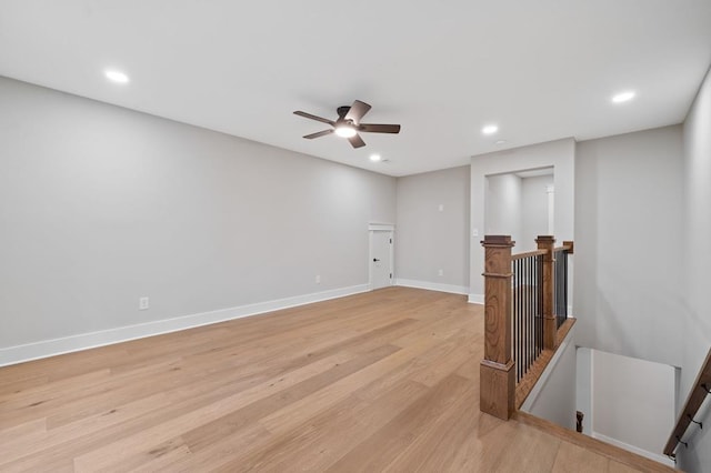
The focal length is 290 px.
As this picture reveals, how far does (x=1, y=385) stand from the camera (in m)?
2.28

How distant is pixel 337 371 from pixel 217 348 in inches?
54.7

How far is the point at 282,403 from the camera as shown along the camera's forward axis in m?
2.03

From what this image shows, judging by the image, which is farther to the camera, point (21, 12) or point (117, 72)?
point (117, 72)

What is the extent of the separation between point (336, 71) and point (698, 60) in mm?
2909

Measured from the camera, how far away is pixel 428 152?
4949 mm

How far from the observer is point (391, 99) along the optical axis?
3039 mm

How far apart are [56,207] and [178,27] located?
2229 mm

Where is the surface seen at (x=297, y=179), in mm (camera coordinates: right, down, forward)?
(-976, -957, 4895)

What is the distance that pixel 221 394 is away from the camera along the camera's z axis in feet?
7.07

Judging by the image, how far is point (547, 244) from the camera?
2.95m

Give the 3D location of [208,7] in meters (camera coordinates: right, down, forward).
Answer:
(-0.92, -1.44, 1.83)

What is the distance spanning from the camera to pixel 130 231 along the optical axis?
3.28 metres

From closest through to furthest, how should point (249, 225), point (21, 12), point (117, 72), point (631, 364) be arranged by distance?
point (21, 12)
point (117, 72)
point (249, 225)
point (631, 364)

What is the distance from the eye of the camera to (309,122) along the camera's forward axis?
3607 mm

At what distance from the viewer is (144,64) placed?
2.44 metres

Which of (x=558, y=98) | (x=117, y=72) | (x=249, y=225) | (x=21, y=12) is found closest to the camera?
(x=21, y=12)

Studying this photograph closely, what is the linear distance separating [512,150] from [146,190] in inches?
206

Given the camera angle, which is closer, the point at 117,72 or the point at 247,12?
the point at 247,12

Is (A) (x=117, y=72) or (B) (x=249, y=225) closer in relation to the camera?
(A) (x=117, y=72)

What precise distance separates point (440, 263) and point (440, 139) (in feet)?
9.22

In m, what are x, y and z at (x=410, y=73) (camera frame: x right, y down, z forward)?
(0.48, -1.43, 2.57)

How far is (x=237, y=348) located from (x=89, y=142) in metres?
2.63
